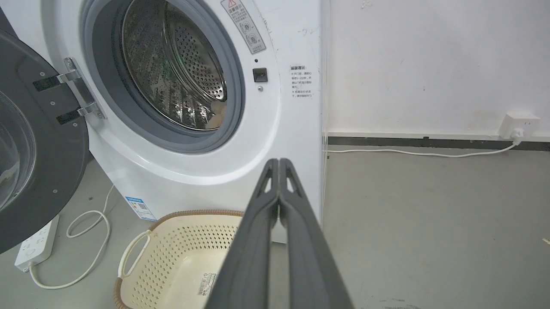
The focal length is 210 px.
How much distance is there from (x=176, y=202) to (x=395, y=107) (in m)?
0.831

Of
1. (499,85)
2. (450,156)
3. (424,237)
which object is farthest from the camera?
(450,156)

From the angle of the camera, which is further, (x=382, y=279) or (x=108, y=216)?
(x=108, y=216)

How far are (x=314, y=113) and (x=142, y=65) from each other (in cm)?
44.5

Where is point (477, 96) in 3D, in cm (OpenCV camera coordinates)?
(71.3, -19.5, 70.1)

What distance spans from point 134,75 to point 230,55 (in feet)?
1.052

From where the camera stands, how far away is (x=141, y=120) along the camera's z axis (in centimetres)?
49.0

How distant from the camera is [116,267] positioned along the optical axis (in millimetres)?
609

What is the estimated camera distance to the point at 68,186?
0.455 m

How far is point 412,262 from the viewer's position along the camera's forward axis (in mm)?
518

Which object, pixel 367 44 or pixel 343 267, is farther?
pixel 367 44

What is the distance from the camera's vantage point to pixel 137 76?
508 mm

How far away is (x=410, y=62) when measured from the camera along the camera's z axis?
70.0 centimetres

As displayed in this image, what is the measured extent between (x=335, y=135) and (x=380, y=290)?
60.8 centimetres

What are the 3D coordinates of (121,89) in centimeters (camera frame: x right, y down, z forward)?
(-34.4, -14.3, 47.1)

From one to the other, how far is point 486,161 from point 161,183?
1107 millimetres

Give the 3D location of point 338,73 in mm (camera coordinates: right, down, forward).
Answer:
(245, -294, 781)

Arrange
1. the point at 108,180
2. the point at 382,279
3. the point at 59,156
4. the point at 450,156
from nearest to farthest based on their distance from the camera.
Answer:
the point at 59,156, the point at 382,279, the point at 450,156, the point at 108,180

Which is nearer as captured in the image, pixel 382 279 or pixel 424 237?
pixel 382 279

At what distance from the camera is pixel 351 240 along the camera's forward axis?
23.24 inches

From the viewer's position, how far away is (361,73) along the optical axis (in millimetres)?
759

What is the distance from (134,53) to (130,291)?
1.735 ft

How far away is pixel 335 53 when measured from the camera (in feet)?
2.432
